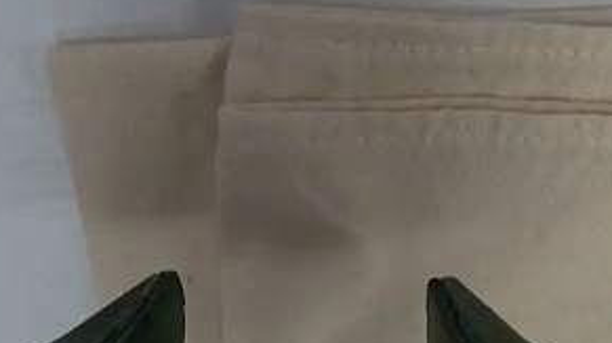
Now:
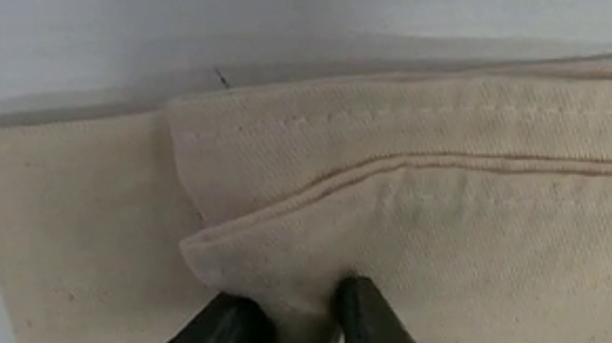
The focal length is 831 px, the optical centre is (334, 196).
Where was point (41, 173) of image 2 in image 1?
[123, 86]
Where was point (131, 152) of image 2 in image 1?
[203, 71]
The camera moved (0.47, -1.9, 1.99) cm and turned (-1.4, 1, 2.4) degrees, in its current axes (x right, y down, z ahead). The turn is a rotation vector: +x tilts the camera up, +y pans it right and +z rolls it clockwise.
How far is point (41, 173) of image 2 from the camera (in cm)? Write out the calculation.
Match in image 1: (123, 86)
Lens distortion: small
Without the rotation = (123, 86) rotated by (1.4, -1, -2.4) degrees = (102, 74)
Shift in y = 74 - 173 = -99 px
Pixels from centre = 74 - 196 = -122 px
Depth = (focal length * move down - pixels from centre * move ahead) / shift = (831 * (-1.9) - (-122) * 1.99) / (-99) = (-1578.9 - (-242.78)) / (-99) = -1336.12 / (-99) = 13.5 cm
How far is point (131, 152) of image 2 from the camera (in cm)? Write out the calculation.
Match in image 1: (203, 71)
Lens distortion: small
Without the rotation = (203, 71) rotated by (1.4, -1, -2.4) degrees = (182, 56)
Shift in y = 56 - 152 = -96 px
Pixels from centre = 56 - 196 = -140 px
Depth = (focal length * move down - pixels from centre * move ahead) / shift = (831 * (-1.9) - (-140) * 1.99) / (-96) = (-1578.9 - (-278.6)) / (-96) = -1300.3 / (-96) = 13.5 cm
